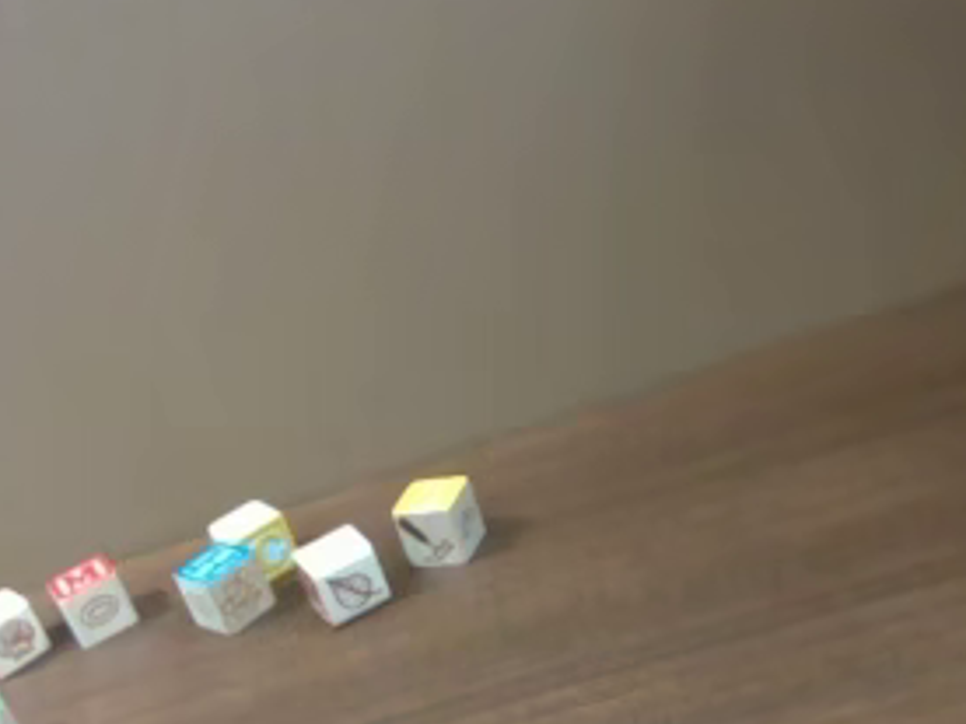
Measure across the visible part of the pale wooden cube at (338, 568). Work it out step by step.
Physical span ≈ 3.9 cm
Edge pixels: (323, 537), (362, 615)
Apparent span = √((362 - 323)² + (615 - 537)²) = 87 px
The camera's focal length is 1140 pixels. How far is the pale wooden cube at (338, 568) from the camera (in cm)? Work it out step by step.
Distance from the camera = focal length · physical span / apparent span = 1140 · 3.9 / 87 = 51.1 cm
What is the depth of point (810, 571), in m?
0.438
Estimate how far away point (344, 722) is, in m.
0.445
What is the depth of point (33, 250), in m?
0.570
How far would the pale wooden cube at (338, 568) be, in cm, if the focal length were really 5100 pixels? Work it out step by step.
Distance from the camera = focal length · physical span / apparent span = 5100 · 3.9 / 87 = 228.6 cm
